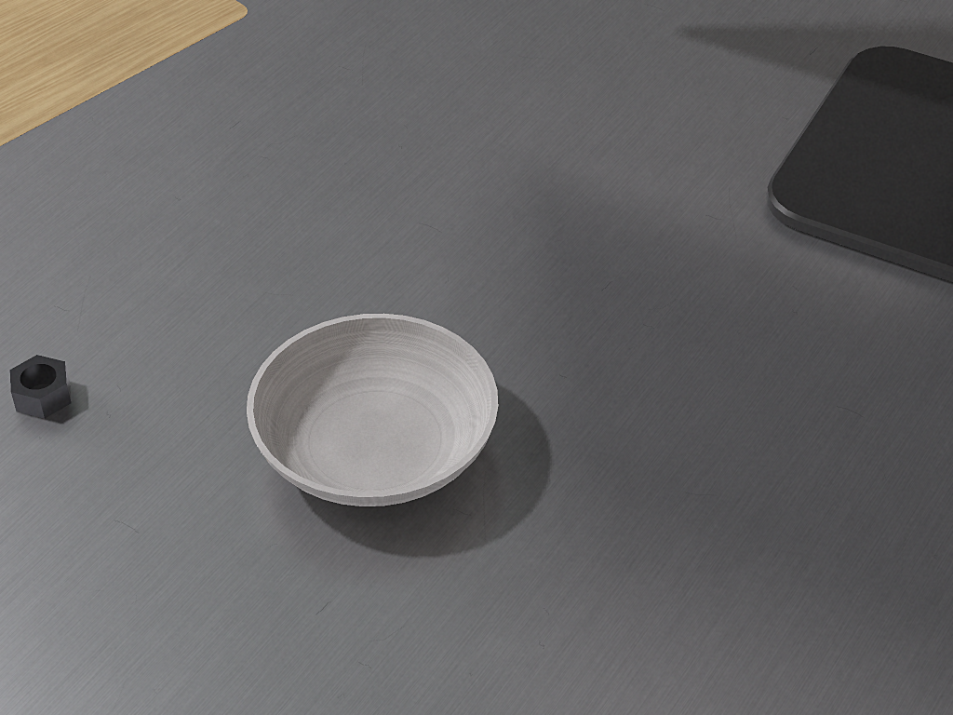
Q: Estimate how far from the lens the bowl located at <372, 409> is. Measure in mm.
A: roughly 828mm
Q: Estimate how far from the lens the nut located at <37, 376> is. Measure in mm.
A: roughly 841mm
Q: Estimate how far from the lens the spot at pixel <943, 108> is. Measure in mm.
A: roughly 979mm
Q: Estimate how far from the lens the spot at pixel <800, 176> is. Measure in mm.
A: roughly 938mm
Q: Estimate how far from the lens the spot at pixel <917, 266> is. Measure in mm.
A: roughly 897mm
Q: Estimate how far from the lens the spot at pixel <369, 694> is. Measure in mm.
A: roughly 723mm
